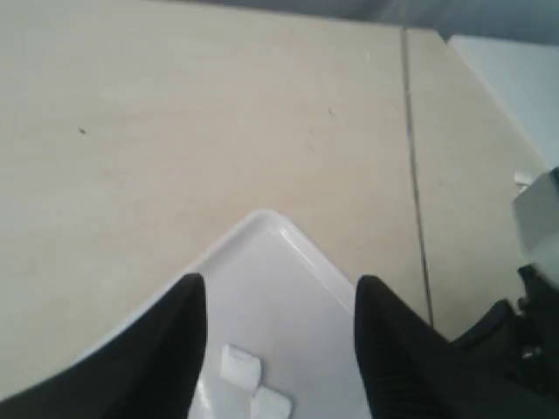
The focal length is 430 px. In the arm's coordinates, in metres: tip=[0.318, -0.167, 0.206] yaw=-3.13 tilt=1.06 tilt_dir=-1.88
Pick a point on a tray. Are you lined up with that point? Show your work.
Tray: at (261, 230)
Spot straight below the gripper: (111, 417)
Gap right in the image ≈ 0.104 m
Gap up in the image ≈ 0.167 m
Image right, in the arm's axes = (cos(yaw), sin(yaw)) = (cos(-3.13), sin(-3.13)) = (-1.000, -0.012)
Image up, in the arm's axes = (-sin(yaw), cos(yaw)) = (0.012, -1.000)
Move = gap right × image right + gap up × image up = 0.104 × (-1.000, -0.012) + 0.167 × (0.012, -1.000) = (-0.102, -0.168) m
New position = tip + move = (0.318, -0.167) + (-0.102, -0.168) = (0.216, -0.335) m
Length of the move = √((-0.102)² + (-0.168)²) = 0.197 m
Lined up (within 0.02 m)? 0.197 ≥ 0.02, so no
